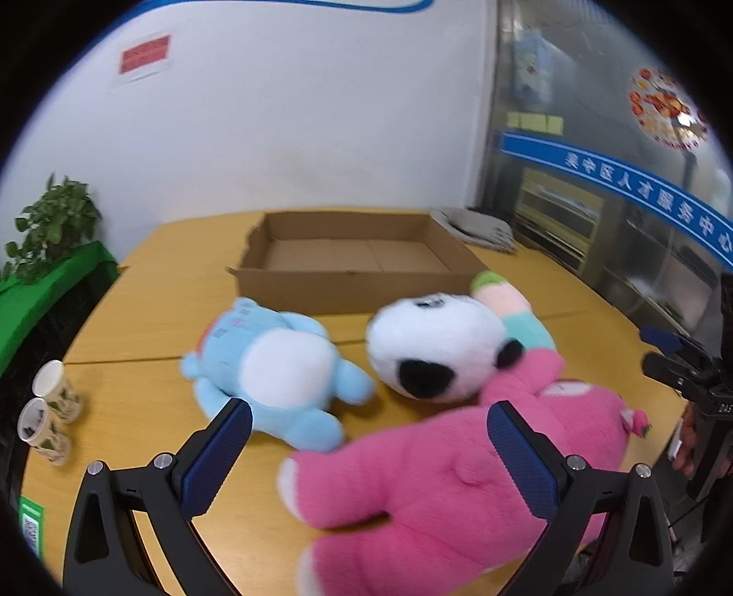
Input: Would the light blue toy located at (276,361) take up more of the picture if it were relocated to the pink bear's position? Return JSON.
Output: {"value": "yes"}
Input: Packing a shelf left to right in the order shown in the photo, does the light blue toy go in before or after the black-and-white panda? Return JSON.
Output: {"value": "before"}
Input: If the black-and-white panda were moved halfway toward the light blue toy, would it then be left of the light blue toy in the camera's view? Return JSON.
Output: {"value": "no"}
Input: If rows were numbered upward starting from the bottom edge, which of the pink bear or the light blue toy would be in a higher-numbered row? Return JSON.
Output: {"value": "the light blue toy"}
